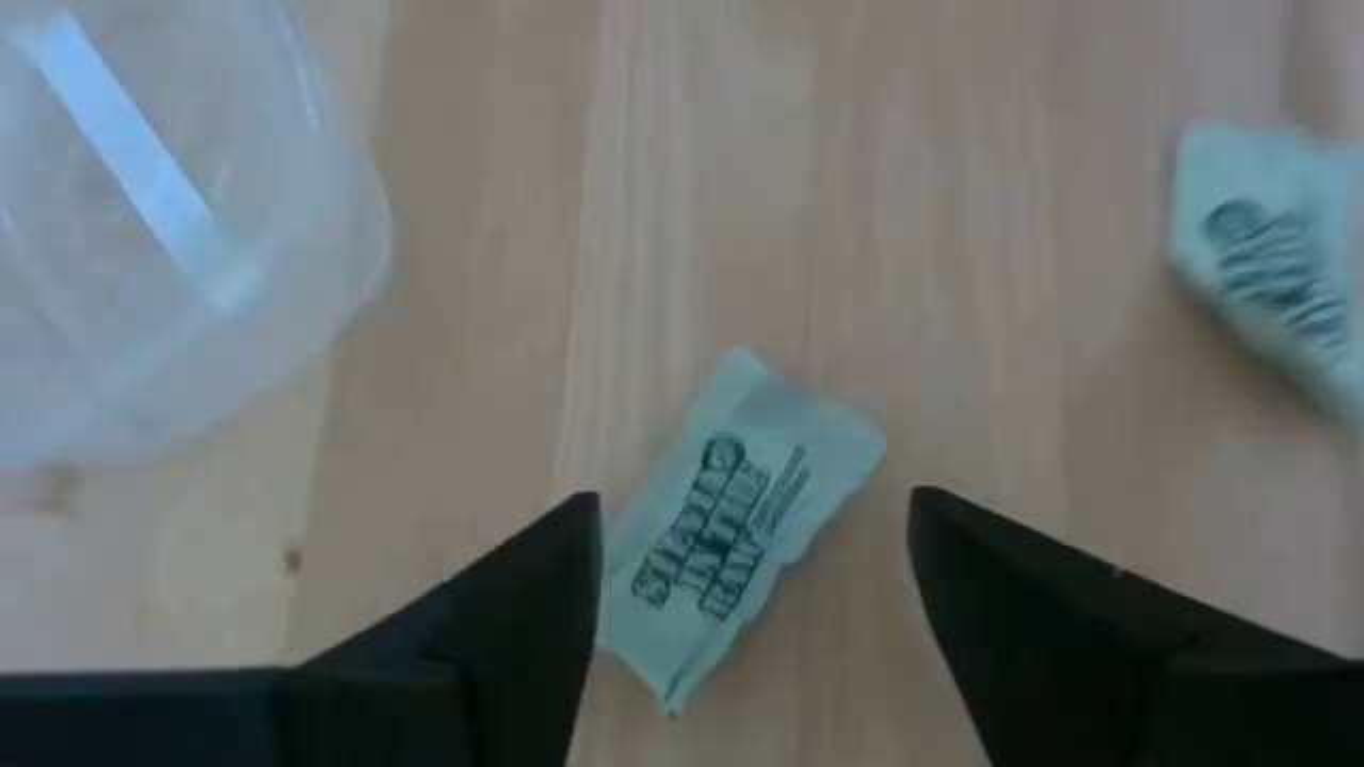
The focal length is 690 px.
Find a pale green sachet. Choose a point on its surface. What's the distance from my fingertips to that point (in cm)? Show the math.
Where the fingertips would meet: pixel (751, 511), depth ≈ 11.0 cm
Pale green sachet: pixel (778, 450), depth ≈ 12.6 cm
Forward = object depth − fingertip depth = 12.6 − 11.0 = 1.6 cm
Right of the fingertips ≈ 0.7 cm
Down from the fingertips ≈ -0.8 cm
Straight-line distance = √(forward² + right² + down²) = √(1.6² + 0.7² + (-0.8)²) = 1.9 cm
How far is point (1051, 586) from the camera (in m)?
0.071
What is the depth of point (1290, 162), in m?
0.133
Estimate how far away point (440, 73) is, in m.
0.147
